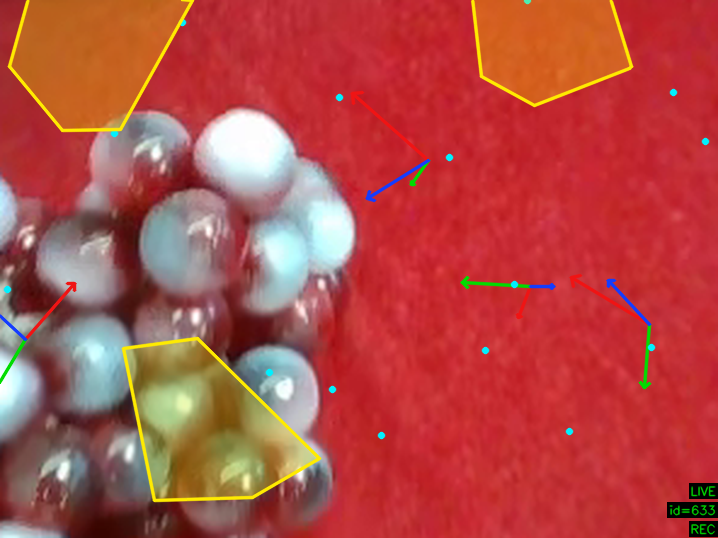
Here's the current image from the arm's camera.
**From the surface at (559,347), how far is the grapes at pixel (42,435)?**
Approx. 4.5 in.

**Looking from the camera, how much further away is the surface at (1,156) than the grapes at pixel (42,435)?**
Approx. 2.5 in.

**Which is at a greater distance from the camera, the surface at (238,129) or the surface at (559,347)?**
The surface at (559,347).

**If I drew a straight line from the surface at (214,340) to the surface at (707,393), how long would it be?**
Approx. 4.4 in.

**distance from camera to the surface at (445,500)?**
Approx. 12.1 in.

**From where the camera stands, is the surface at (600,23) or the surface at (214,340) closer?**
The surface at (214,340).

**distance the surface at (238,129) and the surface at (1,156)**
Approx. 3.2 in.

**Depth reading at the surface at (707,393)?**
Approx. 12.5 in.

